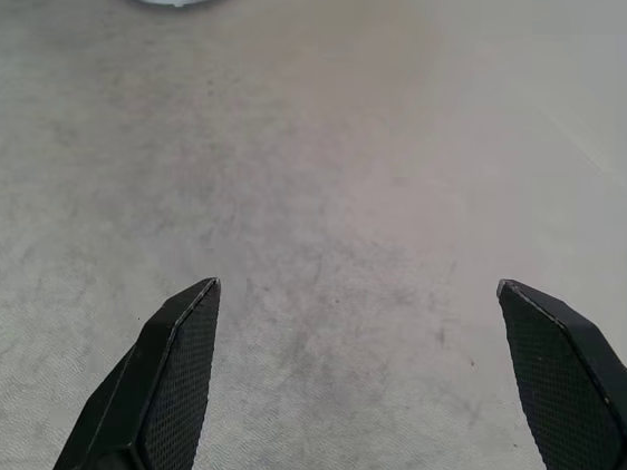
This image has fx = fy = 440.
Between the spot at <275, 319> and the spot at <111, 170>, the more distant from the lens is the spot at <111, 170>.
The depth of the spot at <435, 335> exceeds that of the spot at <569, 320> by 11.1 centimetres.
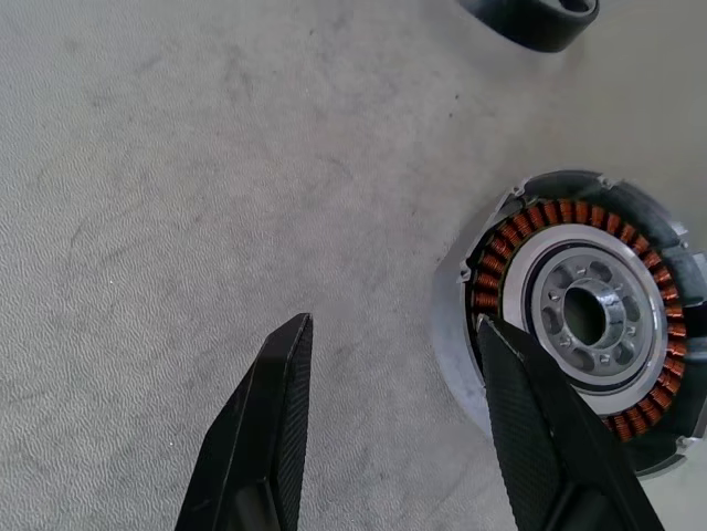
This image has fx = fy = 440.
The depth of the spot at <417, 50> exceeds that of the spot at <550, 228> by 3.9 centimetres.
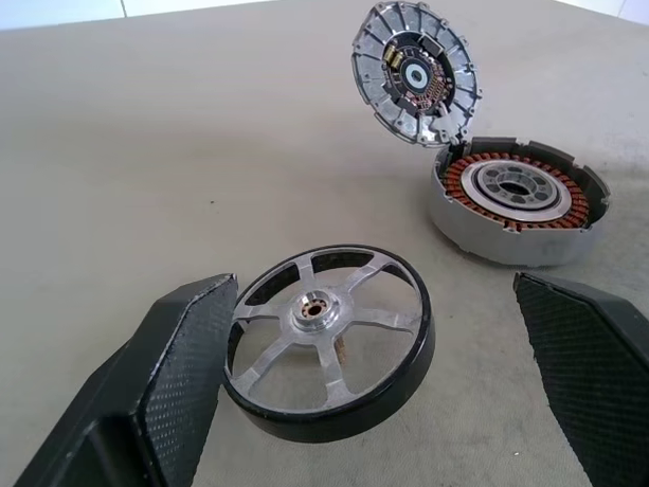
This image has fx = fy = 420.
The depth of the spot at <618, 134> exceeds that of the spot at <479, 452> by 16.4 centimetres.
